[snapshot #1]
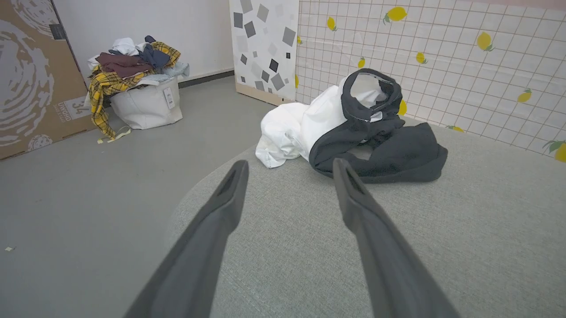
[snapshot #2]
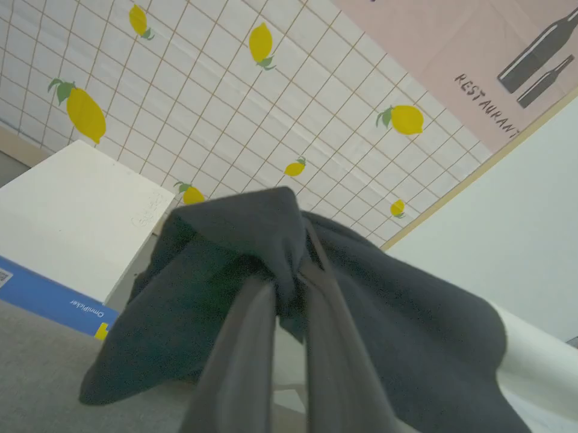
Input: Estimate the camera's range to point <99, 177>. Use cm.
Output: Roughly 55.1 centimeters
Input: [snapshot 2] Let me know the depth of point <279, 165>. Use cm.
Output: Roughly 60.3 centimeters
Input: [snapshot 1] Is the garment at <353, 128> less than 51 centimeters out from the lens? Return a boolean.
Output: True
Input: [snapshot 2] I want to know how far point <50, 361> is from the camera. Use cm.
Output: Roughly 16.8 centimeters
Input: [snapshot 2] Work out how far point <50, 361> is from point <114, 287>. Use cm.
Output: Roughly 29.6 centimeters
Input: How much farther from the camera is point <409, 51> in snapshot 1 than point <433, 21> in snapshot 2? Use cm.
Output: 41.5 centimeters
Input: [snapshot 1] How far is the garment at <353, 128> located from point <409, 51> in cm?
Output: Roughly 77.7 centimeters
